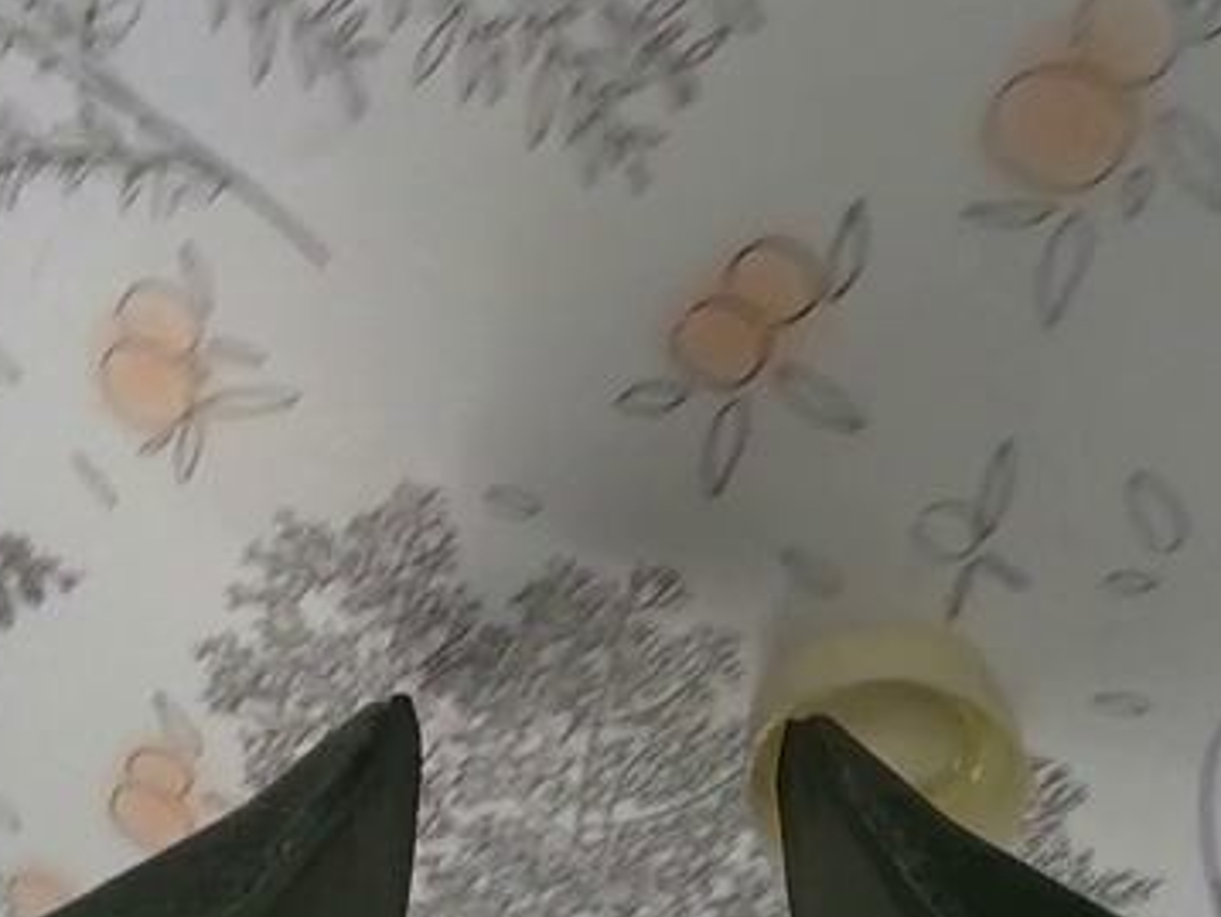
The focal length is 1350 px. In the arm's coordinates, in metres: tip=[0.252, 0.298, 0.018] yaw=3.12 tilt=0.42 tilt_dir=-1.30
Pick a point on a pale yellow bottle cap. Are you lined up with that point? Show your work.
Pale yellow bottle cap: at (912, 686)
Spot straight below the gripper: (604, 696)
Offset right in the picture ~ 0.035 m
Offset up in the picture ~ 0.005 m
Picture right, in the arm's axes = (cos(yaw), sin(yaw)) = (cos(3.12), sin(3.12)) = (-1.000, 0.022)
Picture up, in the arm's axes = (-sin(yaw), cos(yaw)) = (-0.022, -1.000)
Move = offset right * picture right + offset up * picture up = 0.035 * (-1.000, 0.022) + 0.005 * (-0.022, -1.000) = (-0.035, -0.004) m
New position = tip + move = (0.252, 0.298) + (-0.035, -0.004) = (0.217, 0.294) m
Distance to move = sqrt((-0.035)**2 + (-0.004)**2) = 0.035 m
Lined up (within 0.02 m)? 0.035 >= 0.02, so no
